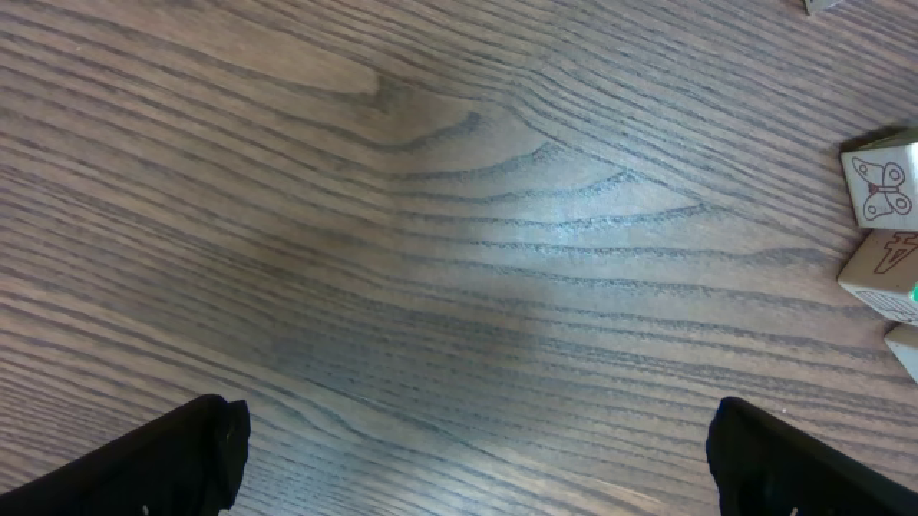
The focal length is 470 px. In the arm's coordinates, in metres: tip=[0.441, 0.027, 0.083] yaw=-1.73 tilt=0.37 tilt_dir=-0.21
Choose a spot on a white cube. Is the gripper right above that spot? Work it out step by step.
White cube: pixel (881, 165)
Going straight down, the gripper lands at: (452, 325)
Offset right in the picture ≈ 0.149 m
Offset up in the picture ≈ 0.062 m
Picture right, in the arm's axes = (cos(yaw), sin(yaw)) = (cos(-1.73), sin(-1.73)) = (-0.159, -0.987)
Picture up, in the arm's axes = (-sin(yaw), cos(yaw)) = (0.987, -0.159)
Move = offset right * picture right + offset up * picture up = 0.149 * (-0.159, -0.987) + 0.062 * (0.987, -0.159) = (0.038, -0.157) m
New position = tip + move = (0.441, 0.027) + (0.038, -0.157) = (0.479, -0.130) m
Length of the move = sqrt(0.038^2 + (-0.157)^2) = 0.162 m
Lined up (within 0.02 m)? 0.162 >= 0.02, so no
